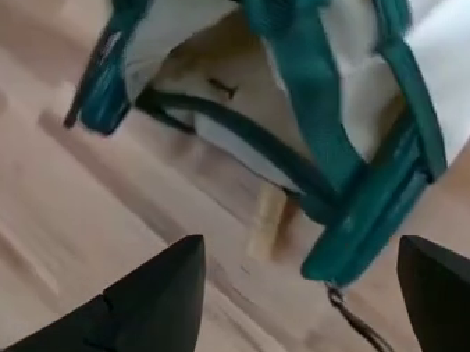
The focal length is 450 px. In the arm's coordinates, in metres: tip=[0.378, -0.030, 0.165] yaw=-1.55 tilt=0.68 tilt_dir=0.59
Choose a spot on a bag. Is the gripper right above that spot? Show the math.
Bag: at (324, 75)
Going straight down, the gripper lands at: (401, 257)
Error right in the picture: about -0.004 m
Error up in the picture: about 0.057 m
Picture right, in the arm's axes = (cos(yaw), sin(yaw)) = (cos(-1.55), sin(-1.55)) = (0.021, -1.000)
Picture up, in the arm's axes = (-sin(yaw), cos(yaw)) = (1.000, 0.021)
Move = error right * picture right + error up * picture up = -0.004 * (0.021, -1.000) + 0.057 * (1.000, 0.021) = (0.057, 0.005) m
Target = tip + move = (0.378, -0.030) + (0.057, 0.005) = (0.435, -0.025) m
Length of the move = sqrt(0.057^2 + 0.005^2) = 0.057 m
Lined up (within 0.02 m)? 0.057 >= 0.02, so no
